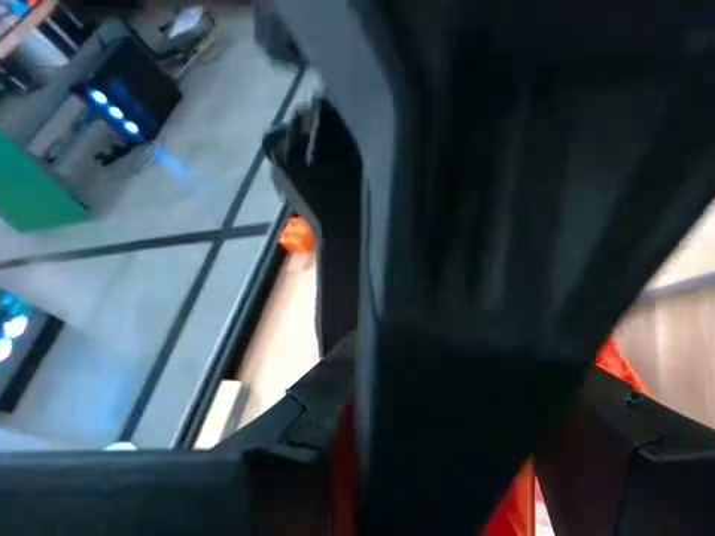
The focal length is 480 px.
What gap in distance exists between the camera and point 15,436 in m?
1.506

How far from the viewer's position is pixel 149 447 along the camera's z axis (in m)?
1.778

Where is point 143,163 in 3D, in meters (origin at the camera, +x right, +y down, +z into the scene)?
(-1.417, -0.700, 3.342)

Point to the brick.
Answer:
[612,367]

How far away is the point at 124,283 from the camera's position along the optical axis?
255.6 centimetres

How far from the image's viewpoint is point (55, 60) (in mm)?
3375

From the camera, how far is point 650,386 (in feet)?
0.948

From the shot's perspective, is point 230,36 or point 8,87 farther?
point 230,36

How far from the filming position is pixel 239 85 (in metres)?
3.380

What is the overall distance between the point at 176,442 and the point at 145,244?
2.467 meters

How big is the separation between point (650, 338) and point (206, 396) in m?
0.373

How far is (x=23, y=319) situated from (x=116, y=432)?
1.004 m

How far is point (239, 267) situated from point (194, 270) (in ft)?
0.950

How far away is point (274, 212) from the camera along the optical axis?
7.451 ft

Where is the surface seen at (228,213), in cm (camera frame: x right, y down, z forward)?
(-63.2, -26.9, 245.6)

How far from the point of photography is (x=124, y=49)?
326.1cm

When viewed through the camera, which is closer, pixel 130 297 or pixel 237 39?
pixel 130 297

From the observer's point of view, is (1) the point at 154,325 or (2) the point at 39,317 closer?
(1) the point at 154,325
